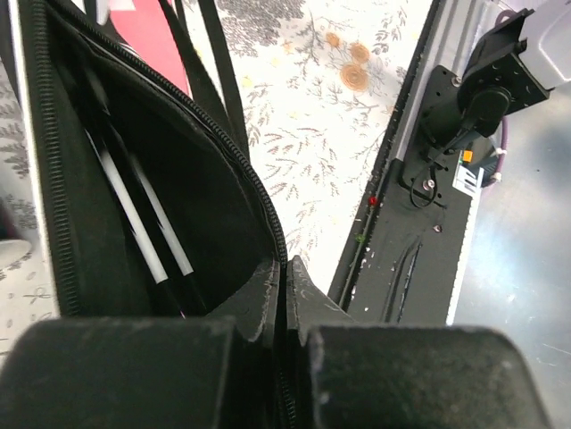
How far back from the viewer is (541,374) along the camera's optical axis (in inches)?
16.44

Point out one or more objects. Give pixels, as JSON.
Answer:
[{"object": "black cover", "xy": [214, 197]}]

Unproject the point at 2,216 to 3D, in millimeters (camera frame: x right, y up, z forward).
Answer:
(-206, 1, 249)

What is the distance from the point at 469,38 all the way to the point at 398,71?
0.162 meters

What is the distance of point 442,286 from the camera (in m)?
0.400

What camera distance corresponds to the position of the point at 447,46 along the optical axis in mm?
505

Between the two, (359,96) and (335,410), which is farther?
(359,96)

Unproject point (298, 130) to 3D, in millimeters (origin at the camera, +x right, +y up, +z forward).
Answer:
(13, 99, 395)

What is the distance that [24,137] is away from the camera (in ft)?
1.006

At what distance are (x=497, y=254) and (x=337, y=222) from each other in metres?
0.226

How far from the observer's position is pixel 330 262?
14.49 inches

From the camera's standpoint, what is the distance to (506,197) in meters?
0.471

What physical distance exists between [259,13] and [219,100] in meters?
0.135

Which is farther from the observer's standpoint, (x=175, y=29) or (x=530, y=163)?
(x=530, y=163)

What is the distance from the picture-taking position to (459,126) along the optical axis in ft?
1.297

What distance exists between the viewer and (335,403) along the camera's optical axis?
0.030 m

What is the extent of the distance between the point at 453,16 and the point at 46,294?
63.5 centimetres

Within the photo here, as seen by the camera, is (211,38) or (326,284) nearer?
(326,284)
